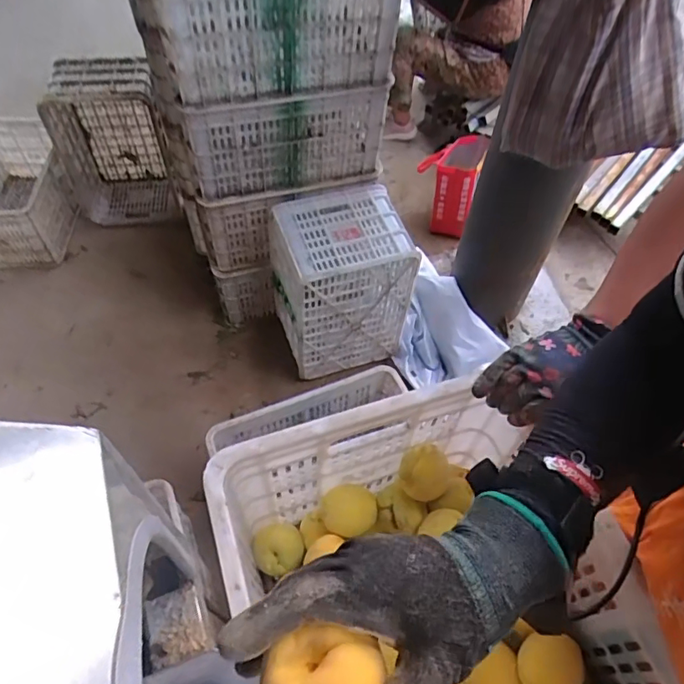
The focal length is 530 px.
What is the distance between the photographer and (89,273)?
2041 millimetres

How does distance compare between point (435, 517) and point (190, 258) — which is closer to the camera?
point (435, 517)

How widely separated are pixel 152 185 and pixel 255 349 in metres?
1.004

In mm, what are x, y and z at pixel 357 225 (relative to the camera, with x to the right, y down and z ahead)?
(44, -332, 1501)

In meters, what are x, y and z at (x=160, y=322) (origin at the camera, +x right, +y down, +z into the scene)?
(-0.658, -0.071, 1.904)

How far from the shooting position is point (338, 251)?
1438 mm

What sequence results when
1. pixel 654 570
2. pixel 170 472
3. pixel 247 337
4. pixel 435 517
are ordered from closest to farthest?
pixel 654 570 → pixel 435 517 → pixel 170 472 → pixel 247 337

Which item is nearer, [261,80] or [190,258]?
[261,80]

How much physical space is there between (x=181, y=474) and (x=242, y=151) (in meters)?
1.020

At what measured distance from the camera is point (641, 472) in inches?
18.43

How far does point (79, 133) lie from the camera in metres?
2.056

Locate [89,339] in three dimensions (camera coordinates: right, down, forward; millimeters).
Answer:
(-868, -10, 1807)

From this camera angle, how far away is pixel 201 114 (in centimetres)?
123.4

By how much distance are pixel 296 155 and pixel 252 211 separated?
0.214 meters

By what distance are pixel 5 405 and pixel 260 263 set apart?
2.973 feet

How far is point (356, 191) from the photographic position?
158.7cm

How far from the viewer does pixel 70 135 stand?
1.974 metres

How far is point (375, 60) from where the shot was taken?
1376mm

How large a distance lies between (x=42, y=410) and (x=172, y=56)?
112.0 cm

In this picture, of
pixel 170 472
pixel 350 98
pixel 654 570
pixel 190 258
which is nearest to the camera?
pixel 654 570

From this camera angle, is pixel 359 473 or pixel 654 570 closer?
pixel 654 570

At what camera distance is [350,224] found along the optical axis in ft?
4.932

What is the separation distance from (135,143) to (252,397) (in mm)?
1285
